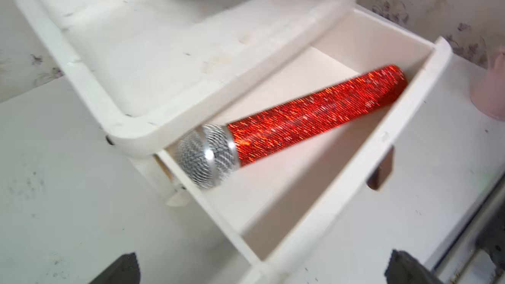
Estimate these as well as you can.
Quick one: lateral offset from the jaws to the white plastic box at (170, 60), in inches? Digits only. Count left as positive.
3

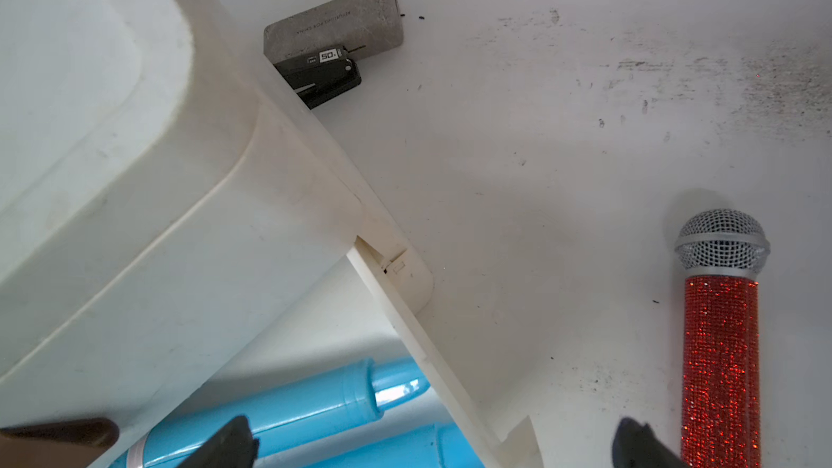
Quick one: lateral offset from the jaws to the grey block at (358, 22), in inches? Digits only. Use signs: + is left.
3

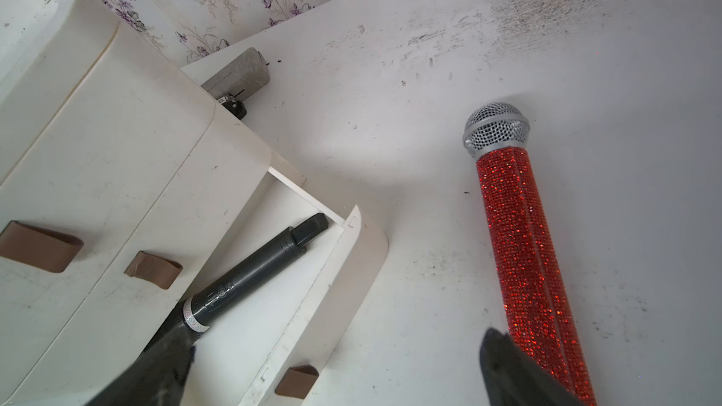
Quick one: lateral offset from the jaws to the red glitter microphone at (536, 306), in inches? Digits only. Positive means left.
-5

